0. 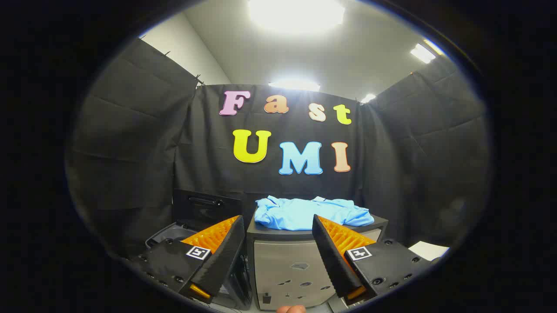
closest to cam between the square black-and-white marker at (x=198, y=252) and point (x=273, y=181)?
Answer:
square black-and-white marker at (x=198, y=252)
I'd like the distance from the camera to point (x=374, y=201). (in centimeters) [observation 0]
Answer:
89.6
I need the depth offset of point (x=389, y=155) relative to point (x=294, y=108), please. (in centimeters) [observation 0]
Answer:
-38.8
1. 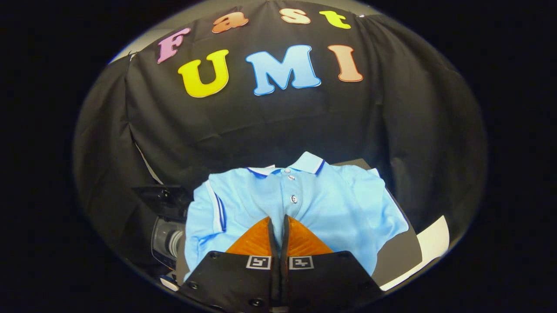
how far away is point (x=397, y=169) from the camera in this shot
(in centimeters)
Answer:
62.7
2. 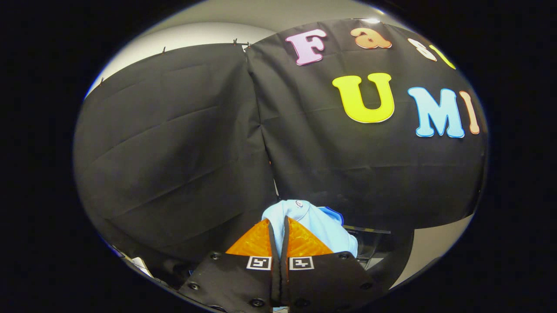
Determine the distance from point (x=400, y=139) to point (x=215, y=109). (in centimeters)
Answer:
102.7
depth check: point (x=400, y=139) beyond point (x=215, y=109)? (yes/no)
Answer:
No
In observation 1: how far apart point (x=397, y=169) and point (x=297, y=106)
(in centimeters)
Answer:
70.8
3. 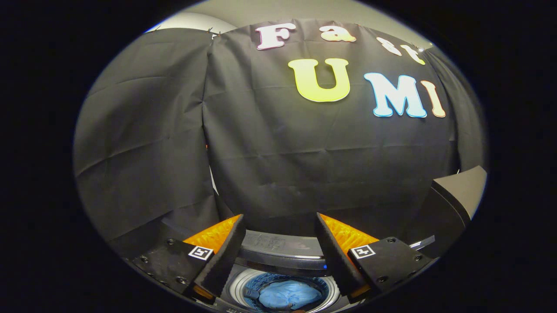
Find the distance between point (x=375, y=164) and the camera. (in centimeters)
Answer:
64.4
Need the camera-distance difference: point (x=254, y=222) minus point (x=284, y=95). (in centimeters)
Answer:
11.2
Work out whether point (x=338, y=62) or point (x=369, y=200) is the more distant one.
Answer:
point (x=369, y=200)
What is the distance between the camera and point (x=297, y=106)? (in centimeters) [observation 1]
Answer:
71.2
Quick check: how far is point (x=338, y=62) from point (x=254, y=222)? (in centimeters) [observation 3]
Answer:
113.8
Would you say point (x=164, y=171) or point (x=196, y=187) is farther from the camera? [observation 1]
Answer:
point (x=196, y=187)
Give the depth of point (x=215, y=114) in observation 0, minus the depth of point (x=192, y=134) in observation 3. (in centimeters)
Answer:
55.2
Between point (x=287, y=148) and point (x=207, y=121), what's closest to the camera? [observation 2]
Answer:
point (x=207, y=121)
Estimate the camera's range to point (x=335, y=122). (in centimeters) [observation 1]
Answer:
76.5
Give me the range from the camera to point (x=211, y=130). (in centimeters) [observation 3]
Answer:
62.0
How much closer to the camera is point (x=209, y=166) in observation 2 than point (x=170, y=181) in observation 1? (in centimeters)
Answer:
11.0
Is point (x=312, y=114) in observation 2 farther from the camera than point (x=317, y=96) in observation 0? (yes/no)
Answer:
No
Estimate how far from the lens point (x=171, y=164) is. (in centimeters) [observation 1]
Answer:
76.5
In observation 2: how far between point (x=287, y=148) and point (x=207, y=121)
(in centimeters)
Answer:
49.4
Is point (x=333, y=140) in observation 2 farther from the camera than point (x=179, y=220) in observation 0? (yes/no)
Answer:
Yes
